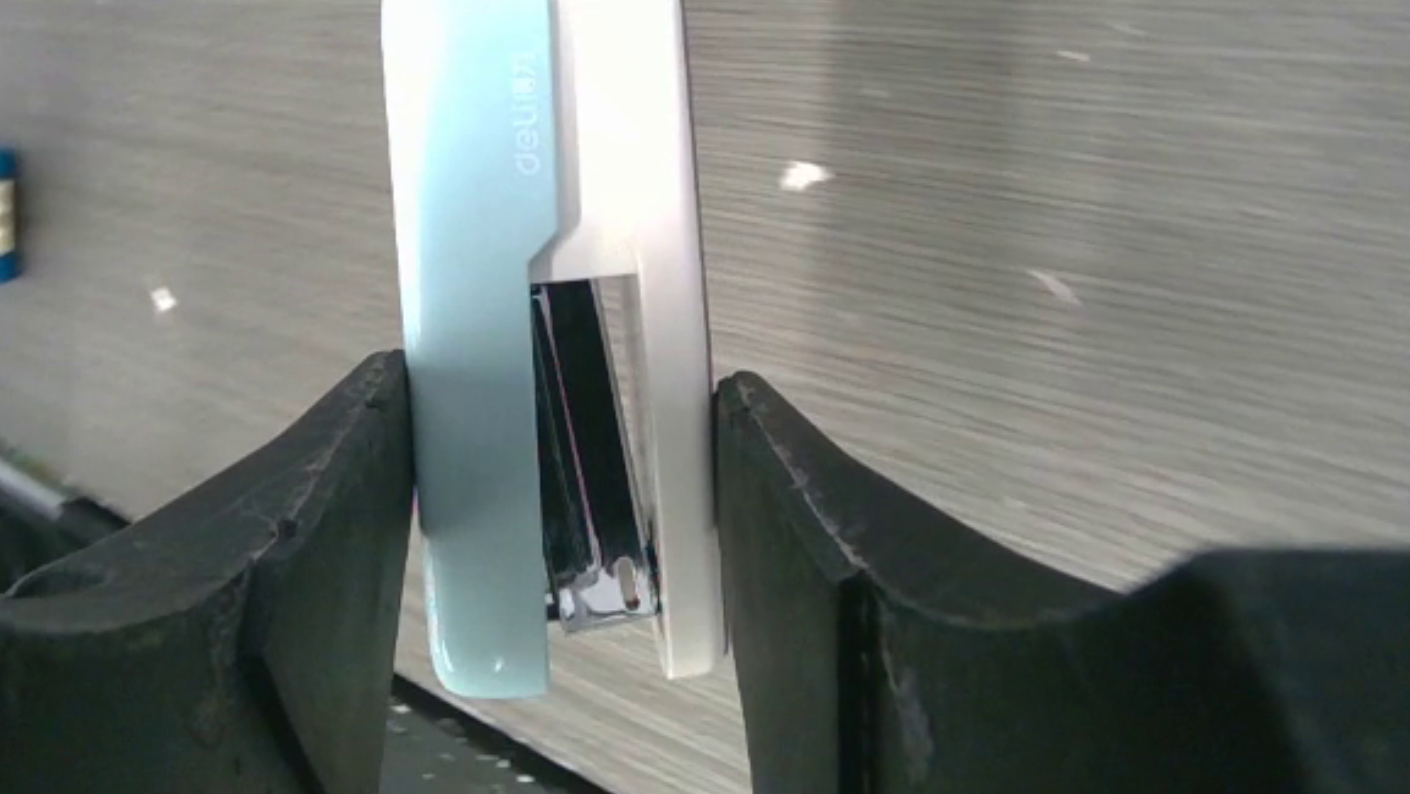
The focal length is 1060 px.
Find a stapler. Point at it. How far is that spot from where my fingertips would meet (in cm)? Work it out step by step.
Where the fingertips would meet: pixel (567, 391), depth ≈ 14.9 cm
Stapler: pixel (546, 211), depth ≈ 12.9 cm
Ahead = object depth - fingertip depth = 12.9 - 14.9 = -2.0 cm
Right of the fingertips ≈ -0.2 cm
Down from the fingertips ≈ -2.4 cm
Straight-line distance = √(ahead² + right² + down²) = √((-2.0)² + (-0.2)² + (-2.4)²) = 3.1 cm
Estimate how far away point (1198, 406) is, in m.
0.22
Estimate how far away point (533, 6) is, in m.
0.13
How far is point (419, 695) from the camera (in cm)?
35.9
